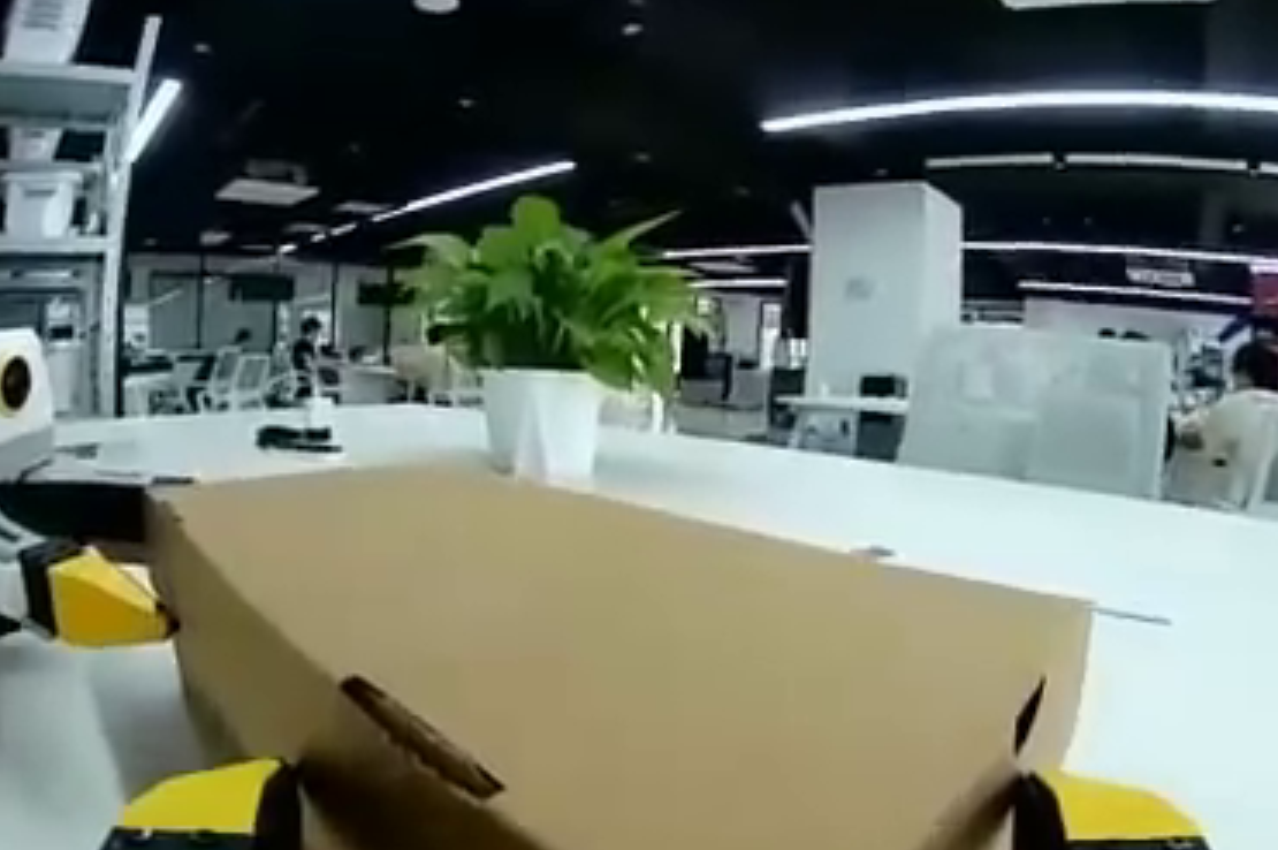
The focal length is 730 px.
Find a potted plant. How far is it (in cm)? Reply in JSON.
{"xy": [561, 316], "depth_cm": 80.7}
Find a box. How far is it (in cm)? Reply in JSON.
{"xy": [654, 775], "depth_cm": 8.8}
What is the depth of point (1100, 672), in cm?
32.3
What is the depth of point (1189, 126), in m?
3.191
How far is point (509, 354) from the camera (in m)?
0.840
